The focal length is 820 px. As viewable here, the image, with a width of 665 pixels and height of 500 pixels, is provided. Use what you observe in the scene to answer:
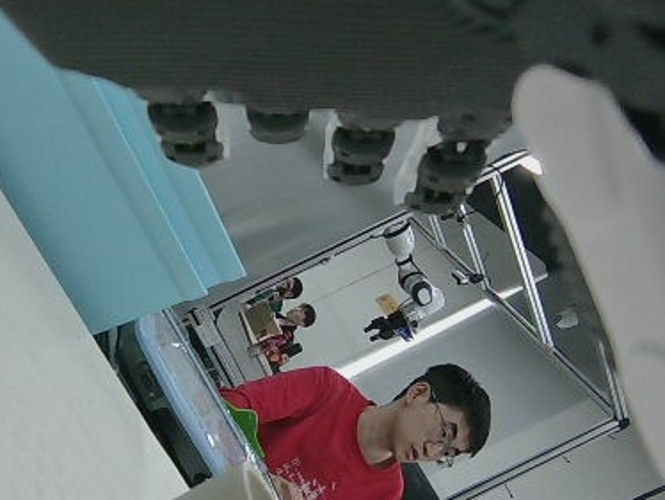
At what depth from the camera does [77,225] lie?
0.563 metres

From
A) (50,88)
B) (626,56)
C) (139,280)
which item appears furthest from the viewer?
(139,280)

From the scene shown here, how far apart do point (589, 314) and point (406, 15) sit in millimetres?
35

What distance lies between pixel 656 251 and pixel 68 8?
2.39 inches

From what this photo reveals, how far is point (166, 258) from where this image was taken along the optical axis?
59.5cm

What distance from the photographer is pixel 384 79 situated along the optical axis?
0.299ft

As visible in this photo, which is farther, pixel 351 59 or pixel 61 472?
pixel 61 472

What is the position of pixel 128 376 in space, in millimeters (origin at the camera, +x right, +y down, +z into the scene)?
(-181, 112, 714)

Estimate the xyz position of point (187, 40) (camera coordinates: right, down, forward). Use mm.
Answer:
(-15, -22, 86)

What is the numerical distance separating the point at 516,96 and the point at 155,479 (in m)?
0.531

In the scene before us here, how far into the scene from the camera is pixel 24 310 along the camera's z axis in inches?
18.01

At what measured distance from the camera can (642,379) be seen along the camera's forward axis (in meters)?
0.084

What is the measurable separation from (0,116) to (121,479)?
0.803 feet

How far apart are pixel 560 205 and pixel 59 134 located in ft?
1.647

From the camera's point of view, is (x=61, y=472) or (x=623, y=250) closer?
(x=623, y=250)

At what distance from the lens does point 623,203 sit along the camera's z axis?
7.7cm

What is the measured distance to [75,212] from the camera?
56.0 centimetres

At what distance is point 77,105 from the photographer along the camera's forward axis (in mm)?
532

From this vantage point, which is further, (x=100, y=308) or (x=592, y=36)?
(x=100, y=308)

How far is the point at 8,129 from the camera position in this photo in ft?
1.734

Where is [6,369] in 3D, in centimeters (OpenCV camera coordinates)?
(-15.8, 5.8, 38.7)

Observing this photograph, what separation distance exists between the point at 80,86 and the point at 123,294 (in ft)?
0.508

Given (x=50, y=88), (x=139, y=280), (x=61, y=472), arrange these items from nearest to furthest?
1. (x=61, y=472)
2. (x=50, y=88)
3. (x=139, y=280)
